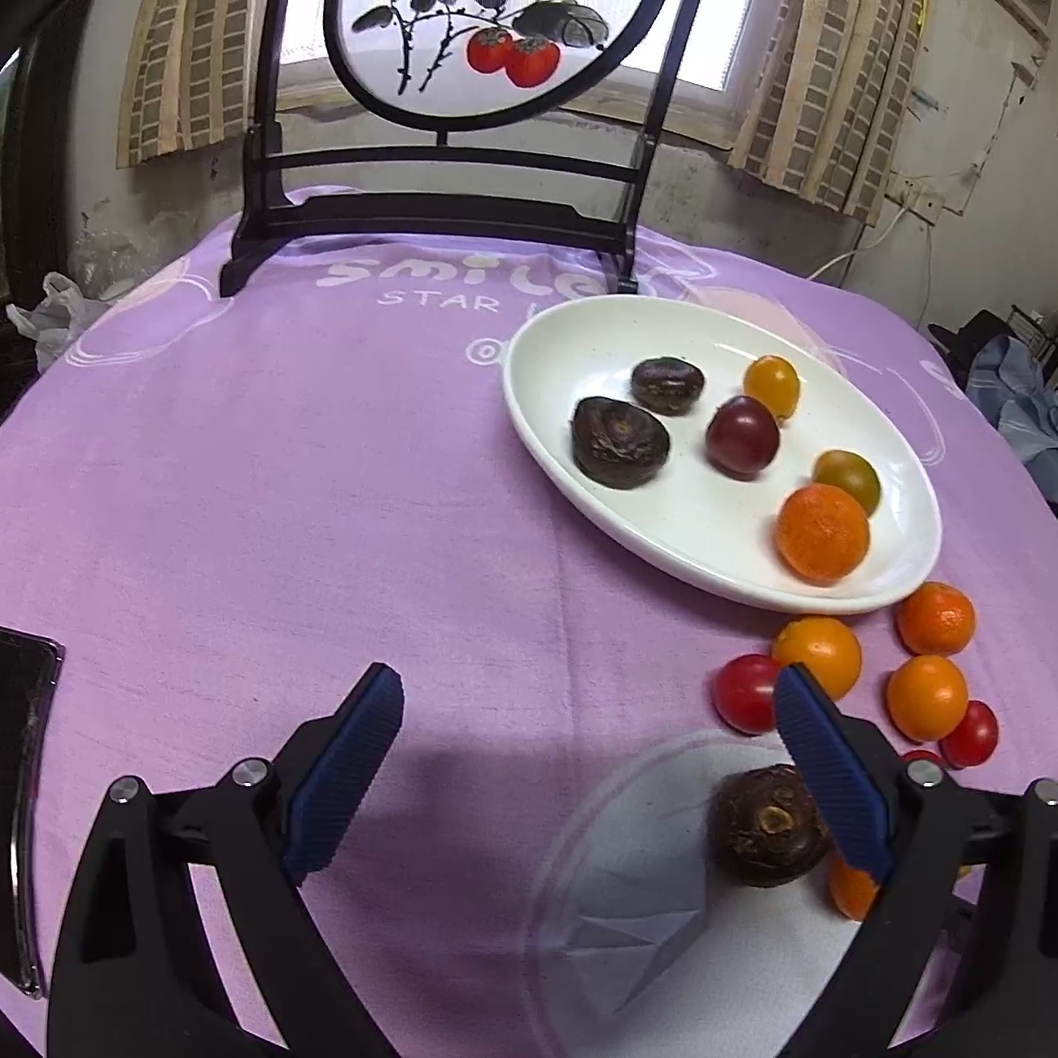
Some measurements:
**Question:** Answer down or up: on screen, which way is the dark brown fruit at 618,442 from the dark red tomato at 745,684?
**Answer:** up

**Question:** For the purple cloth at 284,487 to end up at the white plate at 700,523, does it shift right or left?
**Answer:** right

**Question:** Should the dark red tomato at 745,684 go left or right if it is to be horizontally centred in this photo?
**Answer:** left

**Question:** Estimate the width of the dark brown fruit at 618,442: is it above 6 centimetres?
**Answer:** no

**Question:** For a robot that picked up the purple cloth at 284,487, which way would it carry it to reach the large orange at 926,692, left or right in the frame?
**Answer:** right

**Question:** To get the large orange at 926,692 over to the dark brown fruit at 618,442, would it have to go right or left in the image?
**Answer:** left

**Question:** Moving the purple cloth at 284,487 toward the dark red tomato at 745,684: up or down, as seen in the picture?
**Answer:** down

